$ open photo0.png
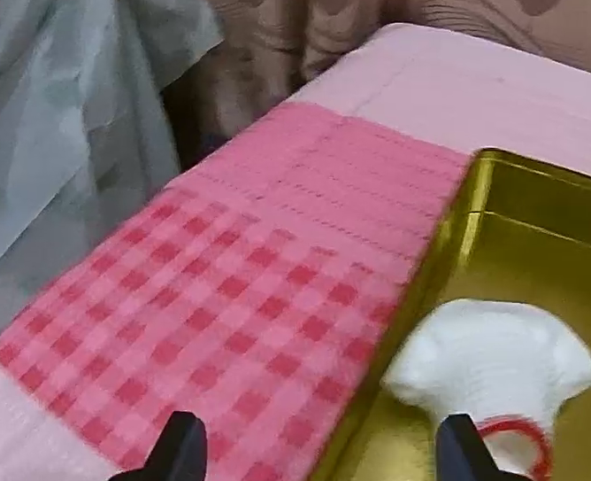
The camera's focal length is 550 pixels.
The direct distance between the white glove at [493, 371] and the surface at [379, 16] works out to 49 centimeters.
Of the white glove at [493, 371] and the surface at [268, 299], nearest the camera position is the white glove at [493, 371].
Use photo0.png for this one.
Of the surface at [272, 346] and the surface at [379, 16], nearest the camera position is the surface at [272, 346].
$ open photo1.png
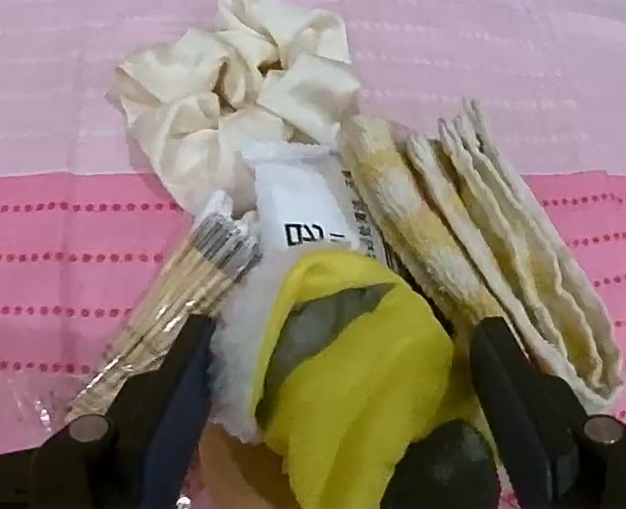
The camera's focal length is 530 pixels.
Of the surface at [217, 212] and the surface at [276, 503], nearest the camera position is the surface at [276, 503].
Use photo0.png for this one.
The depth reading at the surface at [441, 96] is 43 centimeters.
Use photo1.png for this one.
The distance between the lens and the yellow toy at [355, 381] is 10 centimeters.
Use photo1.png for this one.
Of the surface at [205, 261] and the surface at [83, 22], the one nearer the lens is the surface at [205, 261].
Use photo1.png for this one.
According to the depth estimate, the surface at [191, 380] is 10 centimeters from the camera.
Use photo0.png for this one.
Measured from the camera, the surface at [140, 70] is 76 centimeters away.
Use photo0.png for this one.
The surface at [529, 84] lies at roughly 44 centimeters from the camera.
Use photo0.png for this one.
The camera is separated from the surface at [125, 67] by 72 centimeters.
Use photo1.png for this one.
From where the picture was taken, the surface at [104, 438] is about 8 centimeters away.
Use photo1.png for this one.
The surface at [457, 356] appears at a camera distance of 12 centimeters.
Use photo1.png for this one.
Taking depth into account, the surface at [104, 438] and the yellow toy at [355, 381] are 5 centimeters apart.
